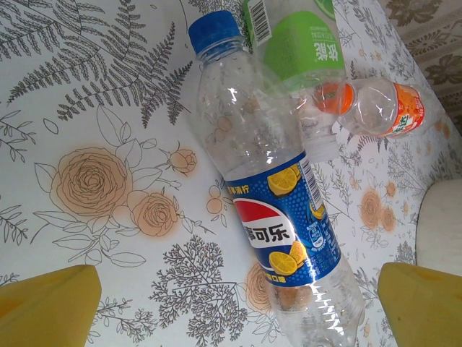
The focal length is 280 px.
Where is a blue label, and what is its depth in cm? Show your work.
Position in the image: (278, 202)
Endpoints: (249, 239), (325, 211)
Size in the image = √((325 − 249)² + (239 − 211)²) = 81 px
Actual size ≈ 5.2 cm
Depth = focal length × actual size / size in the image = 280 × 5.2 / 81 = 18.0 cm
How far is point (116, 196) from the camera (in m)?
0.162
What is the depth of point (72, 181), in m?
0.150
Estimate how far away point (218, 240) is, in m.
0.200
